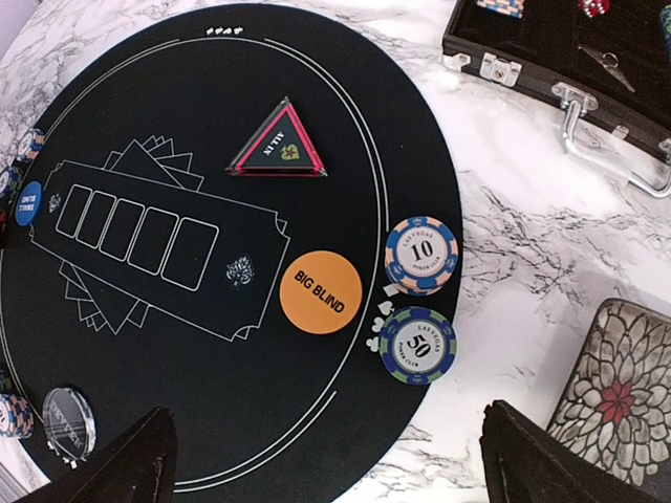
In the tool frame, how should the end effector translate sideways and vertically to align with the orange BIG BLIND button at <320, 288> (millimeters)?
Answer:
You'd move 4 mm left and 25 mm down.
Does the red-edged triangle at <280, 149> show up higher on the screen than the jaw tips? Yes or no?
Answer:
Yes.
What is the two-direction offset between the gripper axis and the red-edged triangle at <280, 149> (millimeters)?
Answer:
Move the gripper 31 mm left and 44 mm up.
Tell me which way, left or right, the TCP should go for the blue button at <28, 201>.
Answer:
left
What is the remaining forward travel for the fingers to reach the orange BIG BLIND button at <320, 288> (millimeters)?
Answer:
Estimated 117 mm.
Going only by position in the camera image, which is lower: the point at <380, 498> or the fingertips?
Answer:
In the camera image, the point at <380, 498> appears lower than the fingertips.
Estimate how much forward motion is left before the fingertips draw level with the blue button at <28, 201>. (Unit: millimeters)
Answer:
215 mm ahead.
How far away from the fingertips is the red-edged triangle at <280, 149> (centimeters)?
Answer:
My estimate: 18.8 cm.
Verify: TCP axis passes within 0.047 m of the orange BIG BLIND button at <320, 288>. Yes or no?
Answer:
Yes
